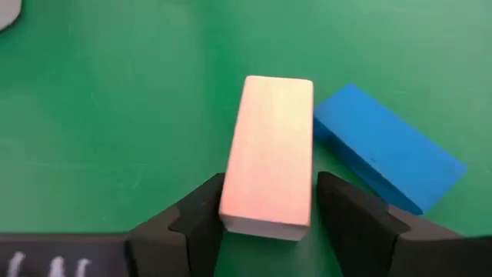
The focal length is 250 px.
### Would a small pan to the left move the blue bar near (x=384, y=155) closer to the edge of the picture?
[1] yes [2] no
[1] yes

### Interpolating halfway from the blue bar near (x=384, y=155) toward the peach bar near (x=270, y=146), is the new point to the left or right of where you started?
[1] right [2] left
[2] left

